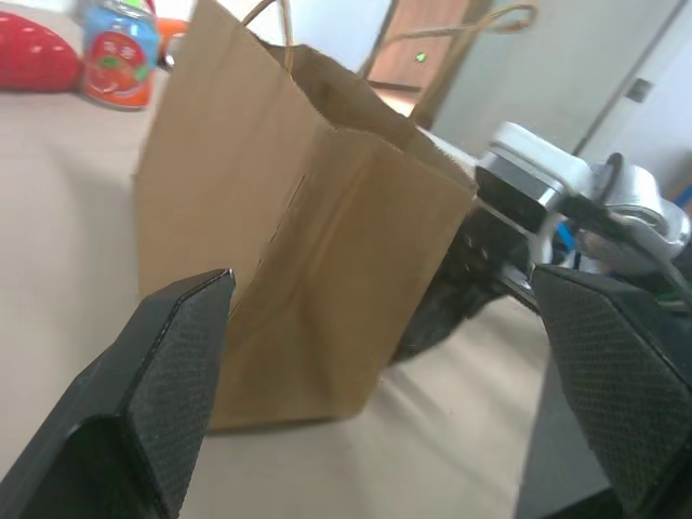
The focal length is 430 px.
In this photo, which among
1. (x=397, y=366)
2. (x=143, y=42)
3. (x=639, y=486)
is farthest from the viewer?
(x=143, y=42)

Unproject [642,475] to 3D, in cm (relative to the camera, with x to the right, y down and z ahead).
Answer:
(4.5, 3.3, 6.4)

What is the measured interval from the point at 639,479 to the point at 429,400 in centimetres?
20.2

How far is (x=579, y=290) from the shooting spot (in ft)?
0.270

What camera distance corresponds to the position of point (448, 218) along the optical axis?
0.176 metres

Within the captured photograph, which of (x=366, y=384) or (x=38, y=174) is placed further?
(x=38, y=174)

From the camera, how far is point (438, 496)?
8.14 inches

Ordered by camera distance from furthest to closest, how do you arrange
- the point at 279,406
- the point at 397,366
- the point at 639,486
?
1. the point at 397,366
2. the point at 279,406
3. the point at 639,486

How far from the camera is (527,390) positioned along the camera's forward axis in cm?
30.6

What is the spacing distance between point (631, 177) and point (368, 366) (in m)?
0.188

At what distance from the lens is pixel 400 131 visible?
0.212 metres

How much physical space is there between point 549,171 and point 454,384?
14.7cm

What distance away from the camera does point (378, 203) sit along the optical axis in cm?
15.5

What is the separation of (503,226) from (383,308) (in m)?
0.081

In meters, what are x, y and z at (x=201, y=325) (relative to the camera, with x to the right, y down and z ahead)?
(-0.027, 0.012, 0.080)

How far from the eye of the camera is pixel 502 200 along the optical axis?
0.218 meters

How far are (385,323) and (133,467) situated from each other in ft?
0.477

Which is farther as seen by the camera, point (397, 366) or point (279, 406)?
point (397, 366)

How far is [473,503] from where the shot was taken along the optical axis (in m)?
0.212

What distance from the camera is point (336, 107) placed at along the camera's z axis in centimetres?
24.9

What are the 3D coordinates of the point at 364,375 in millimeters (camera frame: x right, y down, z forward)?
(9, 56, 207)

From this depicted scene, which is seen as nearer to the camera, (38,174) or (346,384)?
(346,384)
